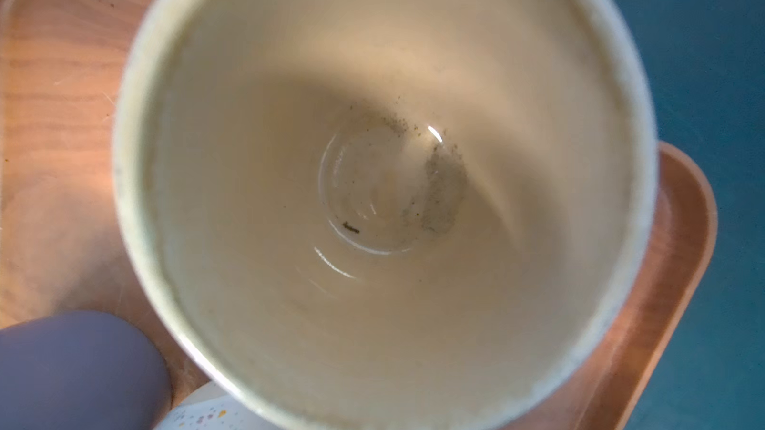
Operator: Relative to the hand, does the orange-brown wooden tray at pixel column 40, row 35 fall on the left or right?
Robot: Left
Operator: Checking: how far is the orange-brown wooden tray at pixel column 40, row 35 from my camera right now in cm?
Robot: Around 13.5 cm
Operator: Quick one: in the hand's frame, is the orange-brown wooden tray at pixel column 40, row 35 up or down from the tool line, and how far in cm?
Robot: Up: 10.0 cm
